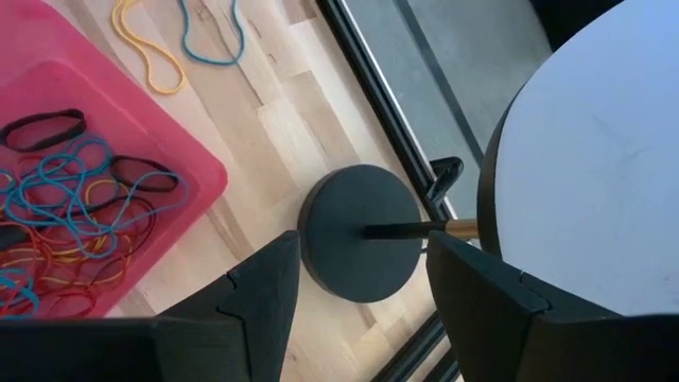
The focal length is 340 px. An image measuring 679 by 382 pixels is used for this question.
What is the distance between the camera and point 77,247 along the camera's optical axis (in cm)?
27.4

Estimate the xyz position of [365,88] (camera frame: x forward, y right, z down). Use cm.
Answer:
(43.0, 3.2, -12.6)

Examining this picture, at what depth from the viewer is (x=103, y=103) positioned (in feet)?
0.982

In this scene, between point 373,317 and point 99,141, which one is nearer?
point 99,141

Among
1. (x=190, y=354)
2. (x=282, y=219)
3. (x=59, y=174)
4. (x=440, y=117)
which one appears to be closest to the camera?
(x=190, y=354)

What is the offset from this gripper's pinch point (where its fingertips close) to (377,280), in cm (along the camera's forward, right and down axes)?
(27.2, 3.1, 8.2)

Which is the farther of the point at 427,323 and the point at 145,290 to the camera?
the point at 427,323

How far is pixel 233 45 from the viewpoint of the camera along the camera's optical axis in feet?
1.196

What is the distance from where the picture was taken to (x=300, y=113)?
391 millimetres

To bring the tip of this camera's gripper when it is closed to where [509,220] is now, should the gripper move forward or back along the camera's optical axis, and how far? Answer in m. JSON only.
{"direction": "forward", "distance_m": 0.038}

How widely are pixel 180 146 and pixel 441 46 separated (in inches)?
68.88

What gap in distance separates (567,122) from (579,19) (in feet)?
8.622

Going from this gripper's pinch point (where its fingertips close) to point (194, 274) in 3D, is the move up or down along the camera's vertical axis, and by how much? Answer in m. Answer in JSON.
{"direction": "down", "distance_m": 0.060}

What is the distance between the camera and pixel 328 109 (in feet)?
1.338

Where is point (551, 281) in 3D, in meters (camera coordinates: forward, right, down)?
(0.147, 0.091, 0.039)

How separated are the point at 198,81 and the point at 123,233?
0.528 ft

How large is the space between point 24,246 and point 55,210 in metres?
0.032

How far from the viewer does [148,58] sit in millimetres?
323

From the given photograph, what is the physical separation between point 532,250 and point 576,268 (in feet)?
0.075

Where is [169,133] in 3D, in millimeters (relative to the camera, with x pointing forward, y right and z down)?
(309, -153, -51)

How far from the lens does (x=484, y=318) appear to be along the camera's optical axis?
7.3cm

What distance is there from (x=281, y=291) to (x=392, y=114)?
381 mm

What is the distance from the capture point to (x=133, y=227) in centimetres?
29.3

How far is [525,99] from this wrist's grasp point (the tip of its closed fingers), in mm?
106

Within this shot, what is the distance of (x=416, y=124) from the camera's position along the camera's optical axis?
1.608 meters

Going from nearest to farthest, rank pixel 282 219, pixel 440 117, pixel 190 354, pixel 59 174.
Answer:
pixel 190 354 < pixel 59 174 < pixel 282 219 < pixel 440 117

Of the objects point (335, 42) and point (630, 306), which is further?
point (335, 42)
